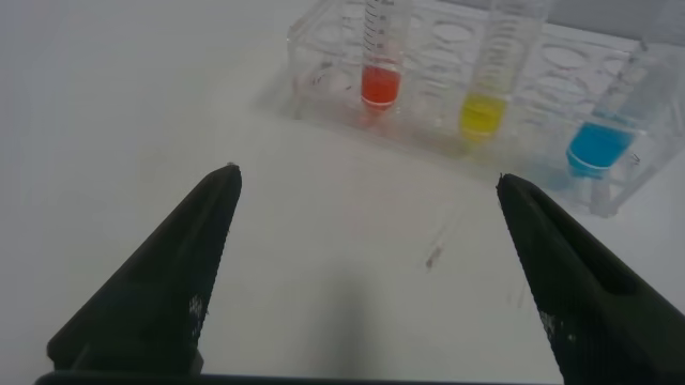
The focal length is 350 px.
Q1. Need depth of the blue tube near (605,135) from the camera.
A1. 0.206 meters

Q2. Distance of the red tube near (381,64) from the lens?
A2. 0.232 meters

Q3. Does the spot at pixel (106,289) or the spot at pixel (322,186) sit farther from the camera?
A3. the spot at pixel (322,186)

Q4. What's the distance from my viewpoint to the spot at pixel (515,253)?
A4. 0.216 meters

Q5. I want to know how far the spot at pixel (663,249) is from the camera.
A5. 0.217 meters

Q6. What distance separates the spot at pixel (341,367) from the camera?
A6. 0.178 meters

